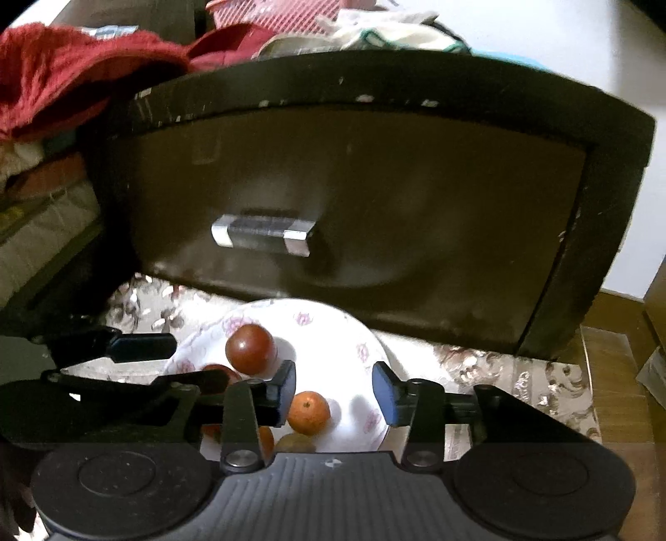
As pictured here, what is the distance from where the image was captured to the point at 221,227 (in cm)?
23.8

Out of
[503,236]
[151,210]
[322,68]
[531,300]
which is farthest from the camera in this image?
[151,210]

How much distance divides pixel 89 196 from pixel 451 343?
1.520 feet

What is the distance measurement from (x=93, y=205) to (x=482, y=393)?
46.0 cm

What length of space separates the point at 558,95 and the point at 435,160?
0.089 metres

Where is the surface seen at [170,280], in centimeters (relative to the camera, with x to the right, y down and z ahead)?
(-20.5, -1.7, 34.7)

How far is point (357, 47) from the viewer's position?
13.4 centimetres

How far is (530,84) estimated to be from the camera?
0.368 ft

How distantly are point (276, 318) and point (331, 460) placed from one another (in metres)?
0.219

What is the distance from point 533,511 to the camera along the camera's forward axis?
0.035 metres

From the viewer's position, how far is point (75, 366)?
0.250 meters

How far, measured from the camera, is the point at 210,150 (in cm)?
21.2

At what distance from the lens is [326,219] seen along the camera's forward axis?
8.72 inches

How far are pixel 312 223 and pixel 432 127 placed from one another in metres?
0.111

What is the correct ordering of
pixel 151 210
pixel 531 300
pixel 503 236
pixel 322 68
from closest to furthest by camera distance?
pixel 322 68, pixel 503 236, pixel 531 300, pixel 151 210

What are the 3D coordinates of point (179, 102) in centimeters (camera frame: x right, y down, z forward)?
(-12.3, -15.1, 18.7)

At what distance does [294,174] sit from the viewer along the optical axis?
20.6cm

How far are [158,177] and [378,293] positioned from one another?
9.20 inches

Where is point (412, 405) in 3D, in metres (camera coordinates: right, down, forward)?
(0.024, 0.035, 0.092)

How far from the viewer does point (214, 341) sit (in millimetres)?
254

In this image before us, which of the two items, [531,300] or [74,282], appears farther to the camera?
[74,282]

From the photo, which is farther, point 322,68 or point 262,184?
point 262,184
